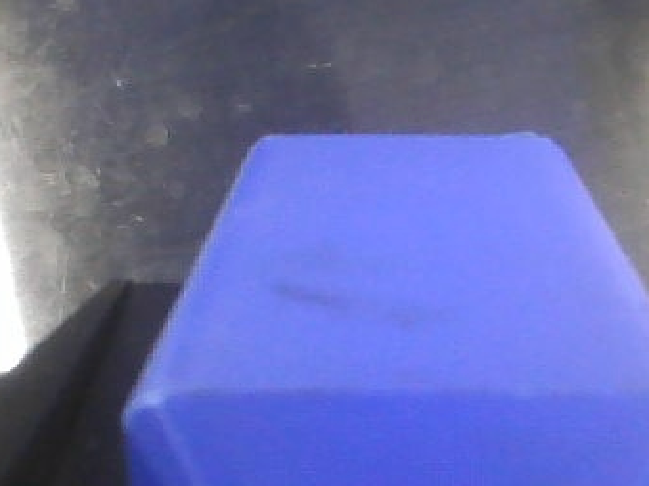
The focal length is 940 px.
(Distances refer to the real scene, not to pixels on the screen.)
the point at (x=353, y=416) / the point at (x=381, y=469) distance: 0.4 centimeters
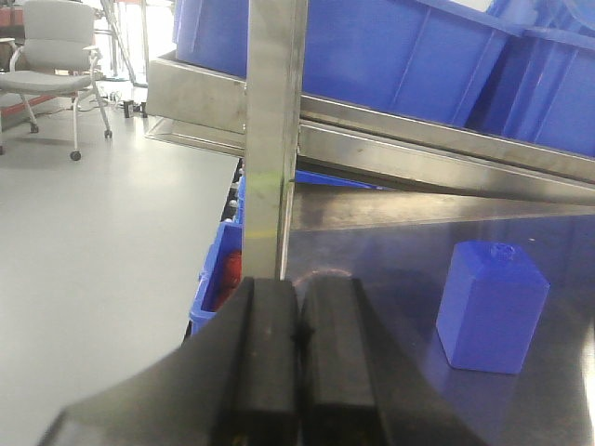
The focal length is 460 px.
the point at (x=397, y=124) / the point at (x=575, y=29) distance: 25.4 centimeters
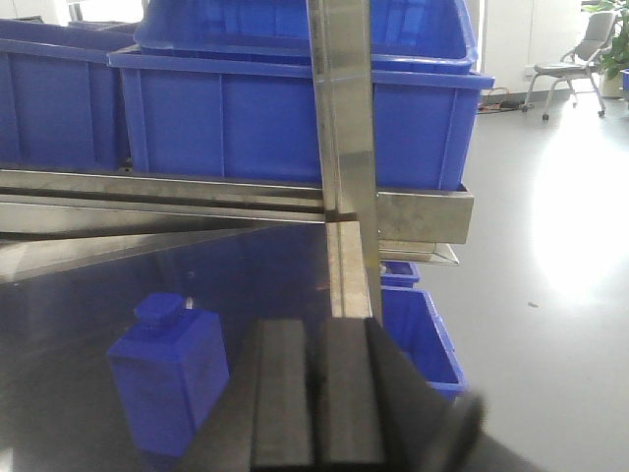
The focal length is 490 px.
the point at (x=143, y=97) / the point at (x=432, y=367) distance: 86.7 centimeters
